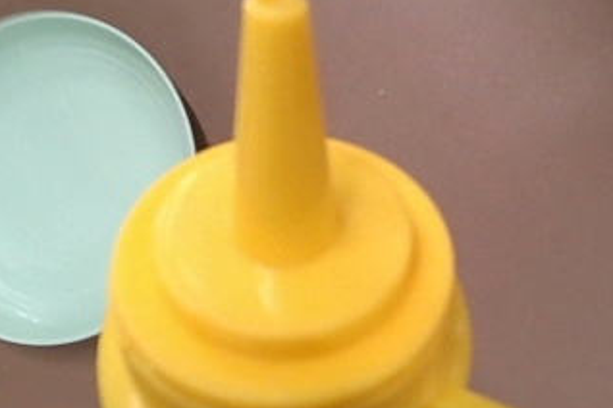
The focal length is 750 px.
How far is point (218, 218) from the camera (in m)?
0.08
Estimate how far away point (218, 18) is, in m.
0.46
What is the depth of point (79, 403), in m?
0.46
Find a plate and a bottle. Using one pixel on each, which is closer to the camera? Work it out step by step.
Plate: at (39, 129), depth ≈ 46.7 cm
Bottle: at (284, 343), depth ≈ 7.6 cm
Compare the depths: 7.6 < 46.7
Closer: bottle
